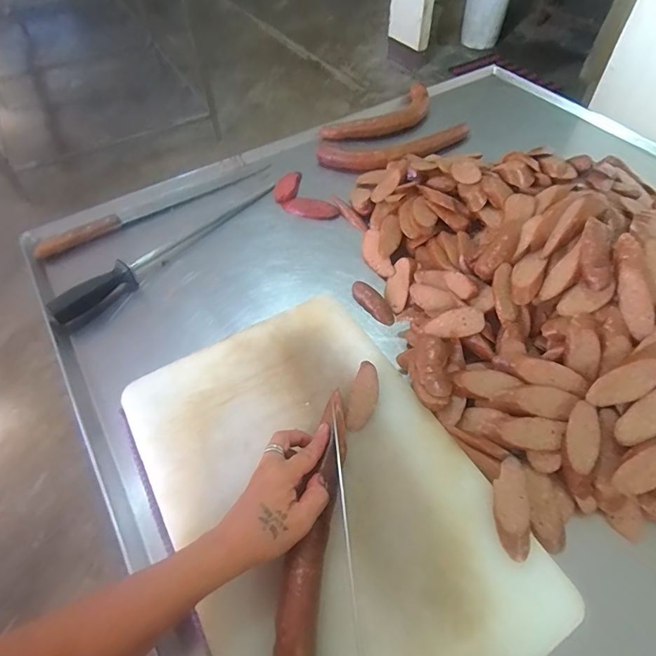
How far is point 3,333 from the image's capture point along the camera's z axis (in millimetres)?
1574

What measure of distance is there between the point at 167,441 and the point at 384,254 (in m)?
0.39

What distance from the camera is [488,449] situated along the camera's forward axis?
17.54 inches

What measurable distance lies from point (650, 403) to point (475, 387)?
170 millimetres

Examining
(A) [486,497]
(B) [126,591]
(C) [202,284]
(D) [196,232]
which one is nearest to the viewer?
(B) [126,591]

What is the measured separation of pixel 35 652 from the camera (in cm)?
28.0

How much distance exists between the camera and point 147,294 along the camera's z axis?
2.076 ft

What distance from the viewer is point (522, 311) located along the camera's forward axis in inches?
19.93

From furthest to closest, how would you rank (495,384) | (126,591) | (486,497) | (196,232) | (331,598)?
(196,232)
(495,384)
(486,497)
(331,598)
(126,591)

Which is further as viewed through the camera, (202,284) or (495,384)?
(202,284)

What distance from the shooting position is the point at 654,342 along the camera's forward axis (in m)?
0.43

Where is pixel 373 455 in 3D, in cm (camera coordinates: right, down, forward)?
(4.9, 13.7, 45.3)

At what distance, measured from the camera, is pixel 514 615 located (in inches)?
14.29

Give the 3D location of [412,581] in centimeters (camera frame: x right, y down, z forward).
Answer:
(7.7, 23.1, 38.2)

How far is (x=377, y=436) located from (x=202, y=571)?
214mm

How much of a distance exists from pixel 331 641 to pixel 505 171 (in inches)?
24.73

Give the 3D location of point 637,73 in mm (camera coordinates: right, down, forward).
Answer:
(1438, -1183, 1960)

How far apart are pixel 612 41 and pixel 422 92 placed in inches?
67.83

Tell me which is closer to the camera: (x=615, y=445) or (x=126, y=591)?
(x=126, y=591)

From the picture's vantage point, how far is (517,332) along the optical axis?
1.637ft

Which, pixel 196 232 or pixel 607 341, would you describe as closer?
pixel 607 341

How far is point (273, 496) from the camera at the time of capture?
1.175 feet

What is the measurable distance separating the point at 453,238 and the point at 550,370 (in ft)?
0.76
